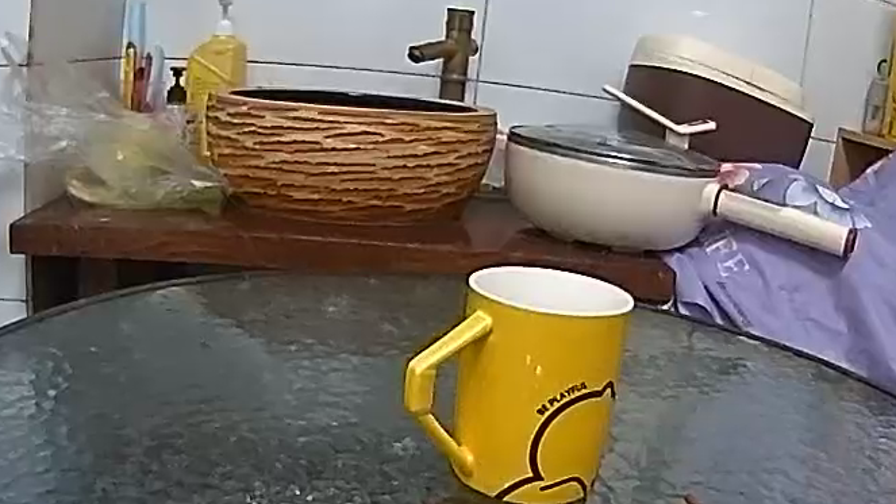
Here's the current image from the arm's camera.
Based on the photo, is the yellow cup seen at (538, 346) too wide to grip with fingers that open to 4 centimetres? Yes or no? yes
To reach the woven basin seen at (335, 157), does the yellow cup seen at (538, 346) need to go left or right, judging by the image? left
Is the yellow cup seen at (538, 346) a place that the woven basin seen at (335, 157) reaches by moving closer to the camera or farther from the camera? closer
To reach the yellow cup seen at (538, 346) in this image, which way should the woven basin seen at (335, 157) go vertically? down
